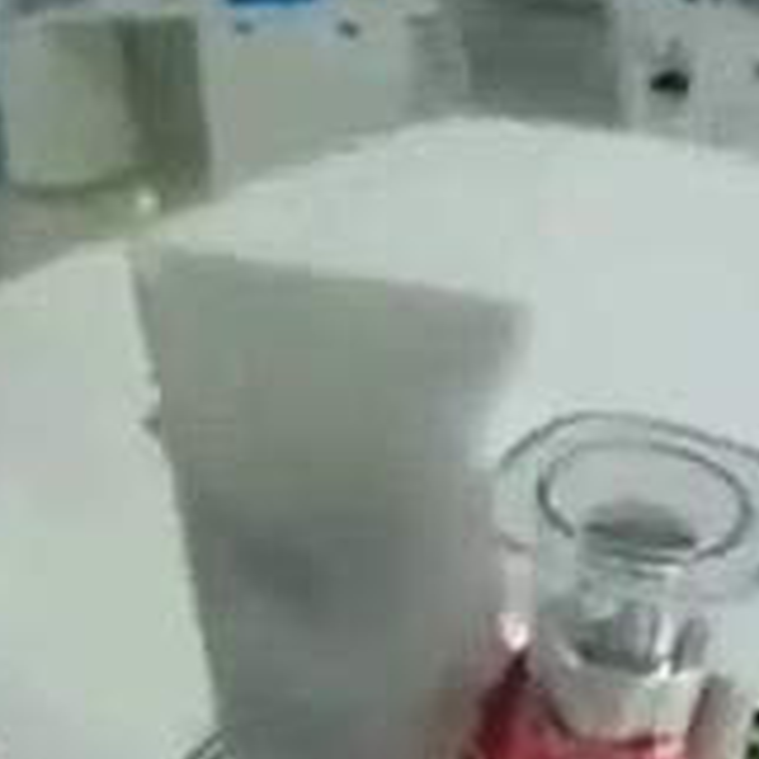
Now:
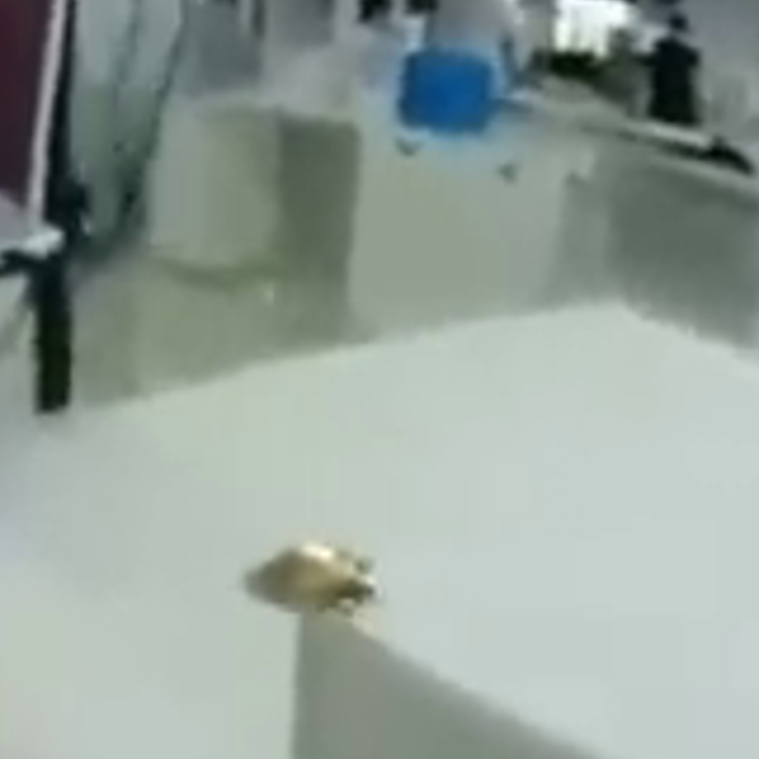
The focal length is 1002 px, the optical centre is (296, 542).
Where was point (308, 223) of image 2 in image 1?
[161, 122]
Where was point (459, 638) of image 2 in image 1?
hidden
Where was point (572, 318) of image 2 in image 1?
[438, 131]
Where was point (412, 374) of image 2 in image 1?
[282, 210]
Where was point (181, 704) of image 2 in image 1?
[99, 549]
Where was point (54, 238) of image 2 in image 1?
out of view
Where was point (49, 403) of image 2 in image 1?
out of view
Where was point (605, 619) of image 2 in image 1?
[523, 387]
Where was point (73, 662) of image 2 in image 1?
out of view
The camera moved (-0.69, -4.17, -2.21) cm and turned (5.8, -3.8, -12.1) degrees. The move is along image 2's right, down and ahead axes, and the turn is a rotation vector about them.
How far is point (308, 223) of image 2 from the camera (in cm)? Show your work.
Same point in image 1: (161, 122)
Lens distortion: too large to triangulate
Depth ≈ 355.7 cm
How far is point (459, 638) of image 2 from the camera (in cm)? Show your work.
Same point in image 1: hidden, so can't triangulate
Depth ≈ 50.6 cm
